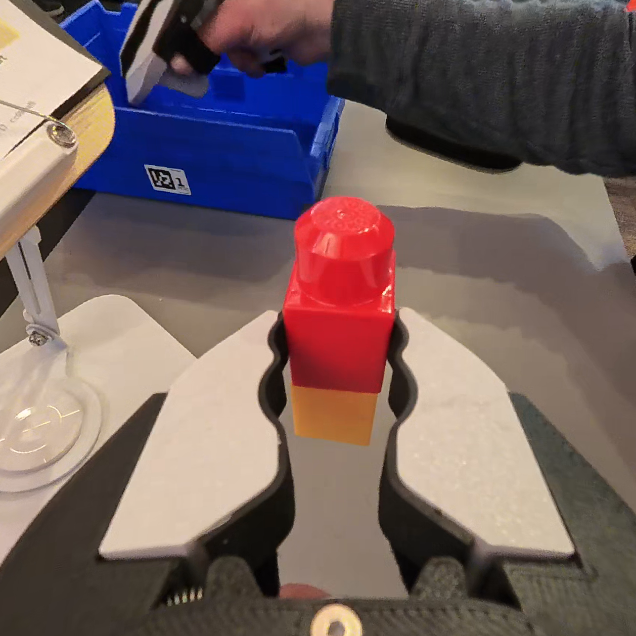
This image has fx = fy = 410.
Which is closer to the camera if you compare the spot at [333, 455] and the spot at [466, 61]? The spot at [333, 455].
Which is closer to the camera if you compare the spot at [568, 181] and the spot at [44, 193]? The spot at [44, 193].
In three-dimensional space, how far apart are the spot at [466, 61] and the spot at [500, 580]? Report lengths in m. Roughly 0.398 m.
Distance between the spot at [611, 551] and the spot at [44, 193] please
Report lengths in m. Roughly 0.245 m.
